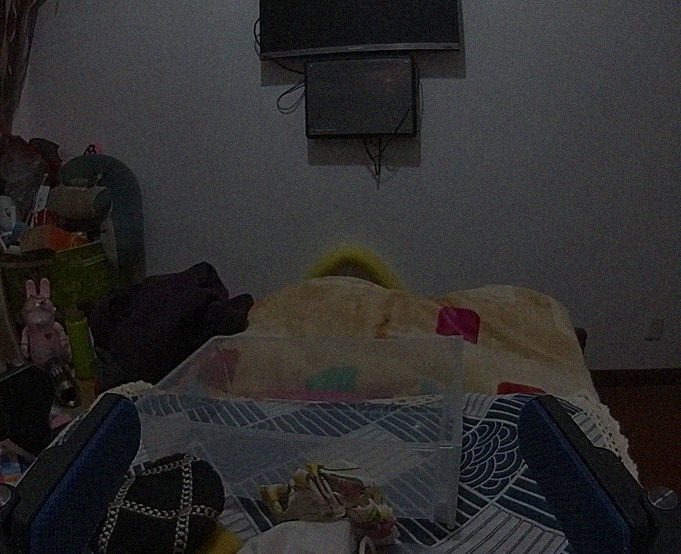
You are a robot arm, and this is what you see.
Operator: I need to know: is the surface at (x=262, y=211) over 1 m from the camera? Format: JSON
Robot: {"estimate": true}
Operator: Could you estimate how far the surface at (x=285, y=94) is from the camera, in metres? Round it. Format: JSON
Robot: {"estimate_m": 1.6}
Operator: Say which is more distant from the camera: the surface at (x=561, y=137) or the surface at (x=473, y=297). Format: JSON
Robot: {"estimate": "surface at (x=561, y=137)"}
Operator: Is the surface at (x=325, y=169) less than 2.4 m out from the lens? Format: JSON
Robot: {"estimate": true}
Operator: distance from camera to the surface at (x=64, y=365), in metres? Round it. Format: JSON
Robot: {"estimate_m": 1.0}
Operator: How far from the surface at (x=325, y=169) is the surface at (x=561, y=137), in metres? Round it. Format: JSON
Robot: {"estimate_m": 0.9}
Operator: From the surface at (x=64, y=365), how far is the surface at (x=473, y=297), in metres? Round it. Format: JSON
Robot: {"estimate_m": 1.0}
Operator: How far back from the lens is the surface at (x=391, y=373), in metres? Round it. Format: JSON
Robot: {"estimate_m": 0.4}
